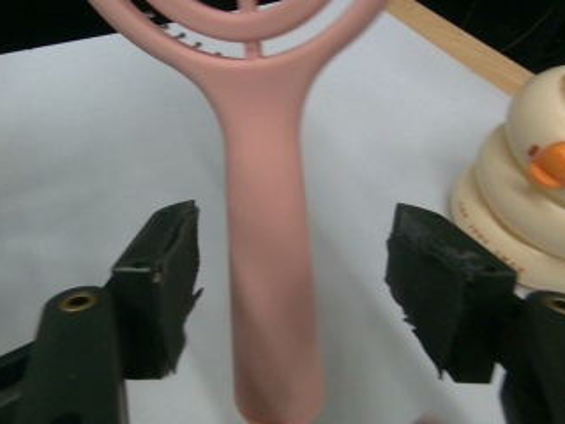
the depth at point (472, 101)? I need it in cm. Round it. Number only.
36
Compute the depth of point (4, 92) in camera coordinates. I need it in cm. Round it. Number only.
30
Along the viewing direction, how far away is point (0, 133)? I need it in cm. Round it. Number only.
27
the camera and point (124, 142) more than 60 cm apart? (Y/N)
N.
